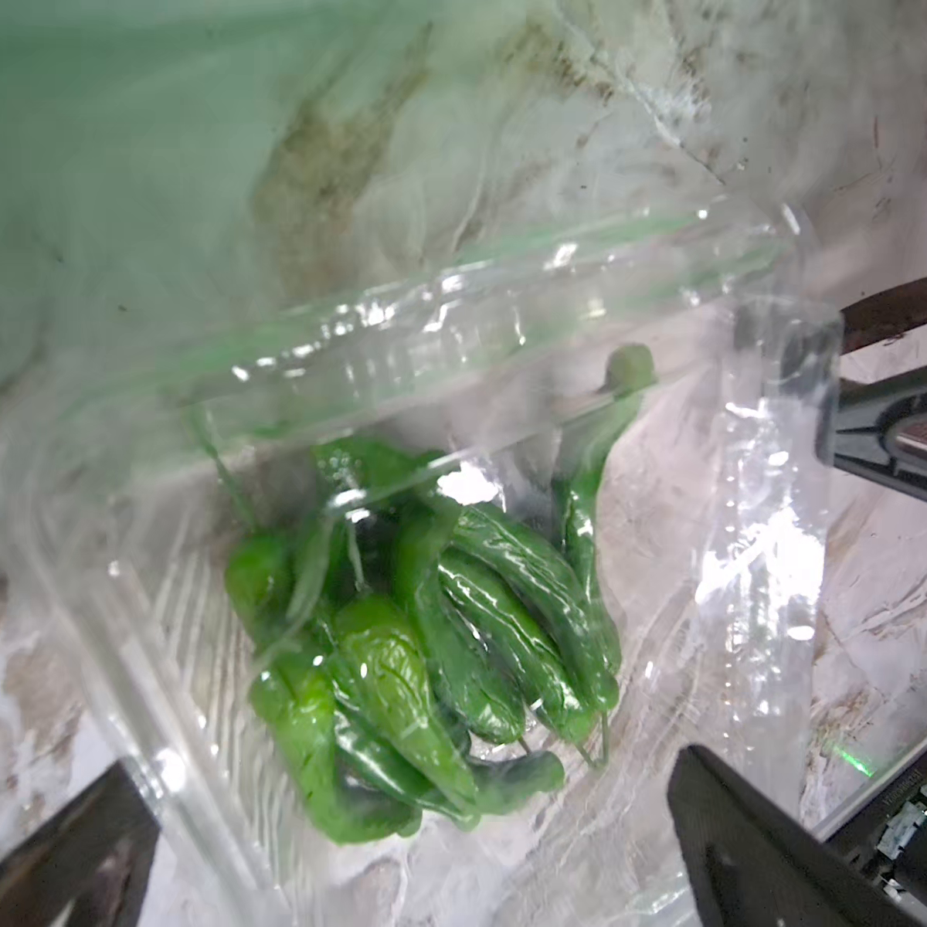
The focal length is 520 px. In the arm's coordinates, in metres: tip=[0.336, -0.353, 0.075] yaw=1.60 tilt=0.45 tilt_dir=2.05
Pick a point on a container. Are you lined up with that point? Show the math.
Container: at (126, 587)
Going straight down, the gripper lands at: (376, 690)
Error right in the image ≈ -0.049 m
Error up in the image ≈ 0.018 m
Image right, in the arm's axes = (cos(yaw), sin(yaw)) = (cos(1.60), sin(1.60)) = (-0.029, 1.000)
Image up, in the arm's axes = (-sin(yaw), cos(yaw)) = (-1.000, -0.029)
Move = error right · image right + error up · image up = -0.049 · (-0.029, 1.000) + 0.018 · (-1.000, -0.029) = (-0.017, -0.050) m
Target = tip + move = (0.336, -0.353) + (-0.017, -0.050) = (0.319, -0.403) m
Distance to move = √((-0.017)² + (-0.050)²) = 0.053 m
Lined up (within 0.02 m)? 0.053 ≥ 0.02, so no
